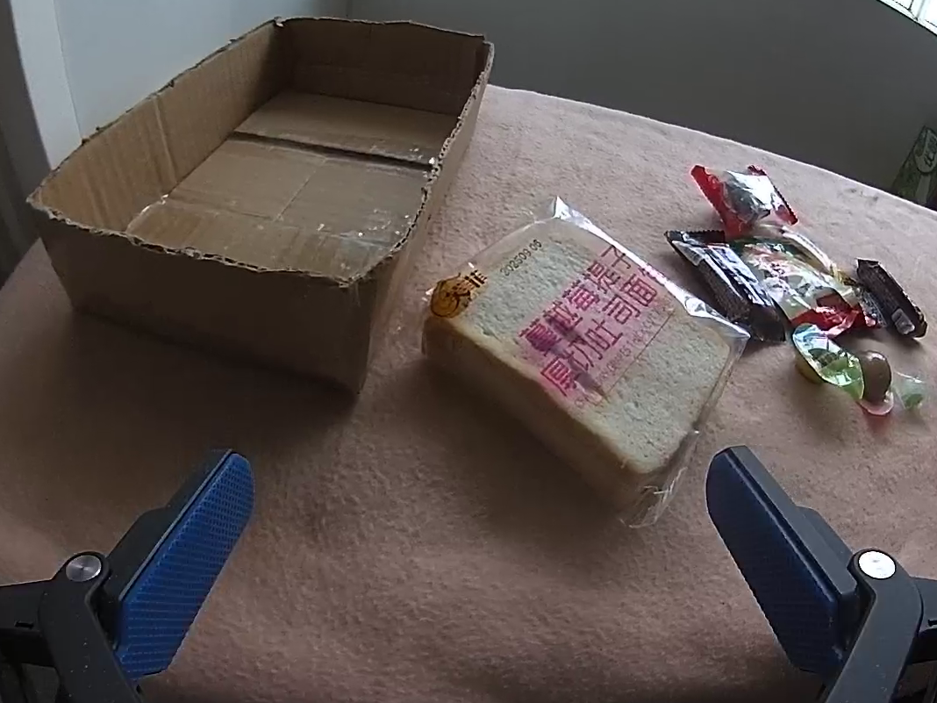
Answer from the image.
estimated width of the bread slice pack near (561, 326): 10.7 centimeters
the cardboard box near (254, 211) observed depth: 27.0 centimeters
Euclidean the cardboard box near (254, 211)–the bread slice pack near (561, 326): 17.7 centimeters
the bread slice pack near (561, 326) distance from lens: 19.9 centimeters
